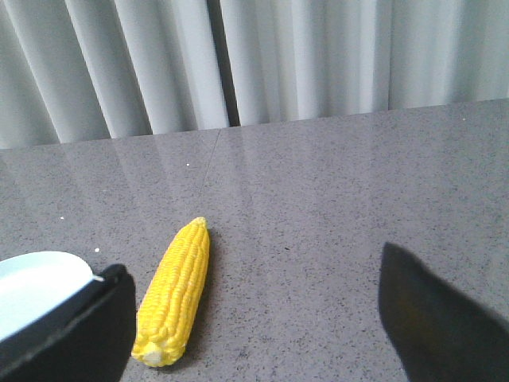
- vertical offset of the corn from the tool axis in the gripper's frame in centimetres? Round it. Return JSON. Count up as positive.
- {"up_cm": -14}
- Determine if the end effector, advanced 10 cm along its pointing direction, would still be short of the plate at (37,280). Return JSON.
- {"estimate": true}
- For alignment with the corn, what lateral step should the arm take in centimetres? Round it. Return JSON. Count left as positive.
- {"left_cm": 7}
- How far ahead of the fingertips is the corn, measured along the gripper's pointing direction in centimetres? Round it. Return JSON.
- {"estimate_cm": 17}
- Does the plate sit on the left-hand side of the gripper in this picture? Return JSON.
- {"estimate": true}
